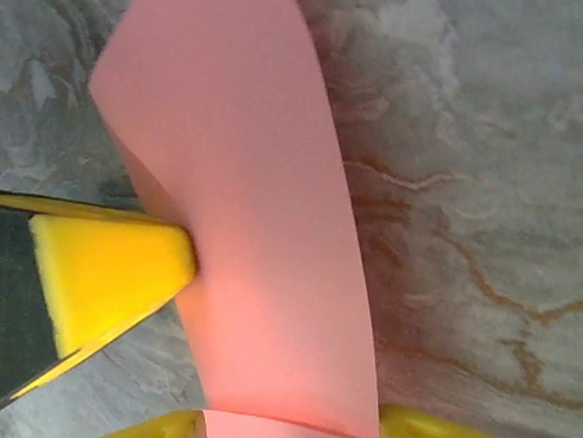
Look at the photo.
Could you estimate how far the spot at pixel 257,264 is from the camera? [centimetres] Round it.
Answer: 13cm, roughly.
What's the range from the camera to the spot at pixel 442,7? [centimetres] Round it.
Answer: 8cm from the camera.
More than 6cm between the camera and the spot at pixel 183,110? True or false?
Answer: True.
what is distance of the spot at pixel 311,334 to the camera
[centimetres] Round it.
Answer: That's 12cm.
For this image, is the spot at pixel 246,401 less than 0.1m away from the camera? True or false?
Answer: False.
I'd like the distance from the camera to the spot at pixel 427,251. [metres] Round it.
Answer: Maybe 0.10m.
